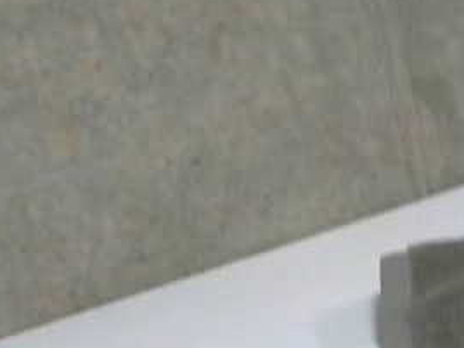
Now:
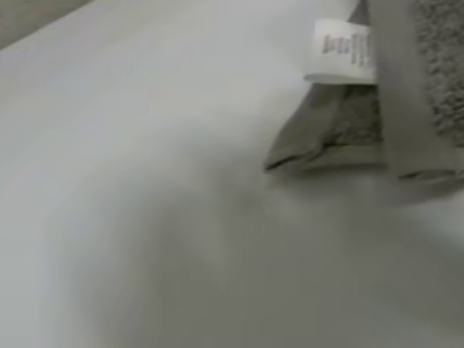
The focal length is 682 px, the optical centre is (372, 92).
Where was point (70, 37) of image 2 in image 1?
[354, 253]
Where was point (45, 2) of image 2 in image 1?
[332, 212]
